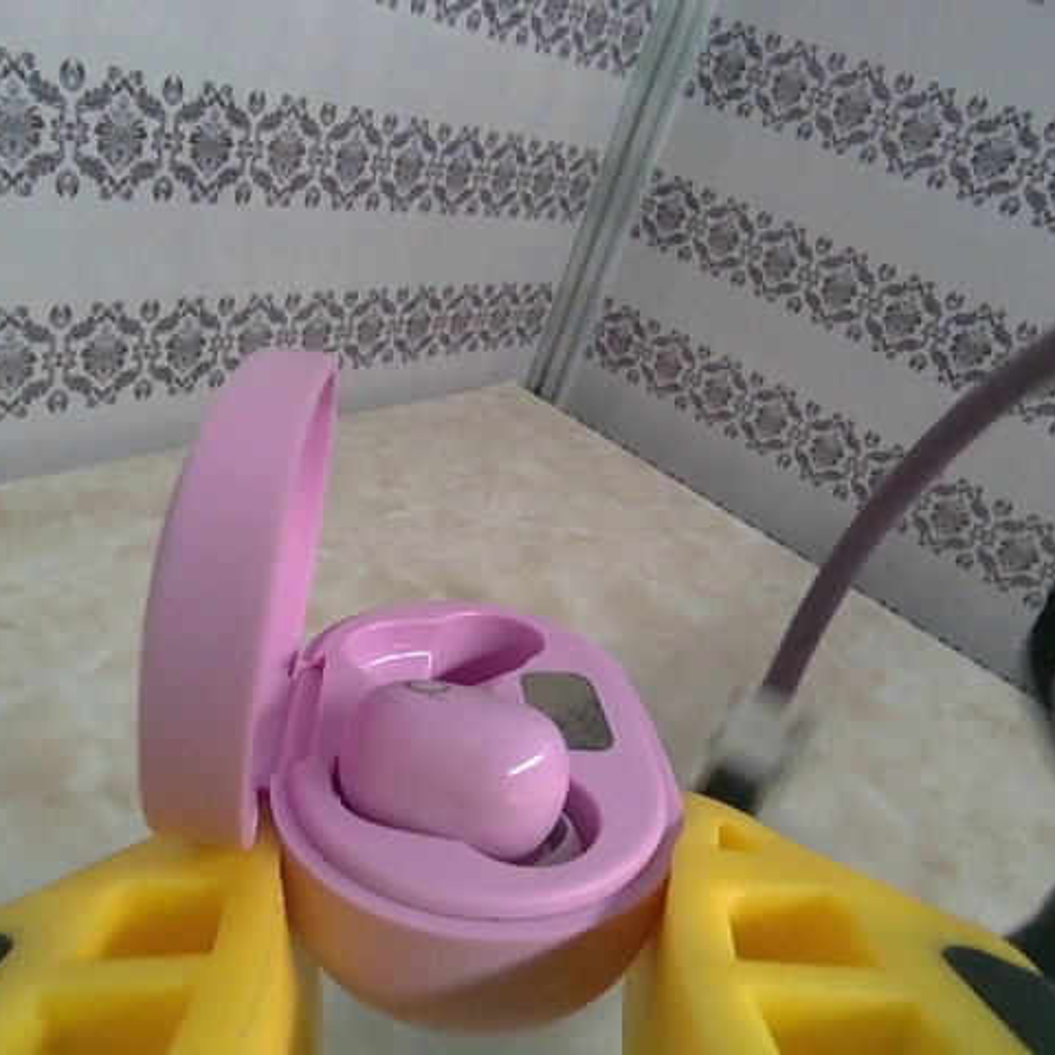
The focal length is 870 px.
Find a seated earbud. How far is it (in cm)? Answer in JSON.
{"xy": [445, 759], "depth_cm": 7.5}
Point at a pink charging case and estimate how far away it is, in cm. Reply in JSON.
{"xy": [445, 935], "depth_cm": 6.7}
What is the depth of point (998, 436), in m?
0.710
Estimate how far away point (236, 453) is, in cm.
6.7
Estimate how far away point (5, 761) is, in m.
0.367
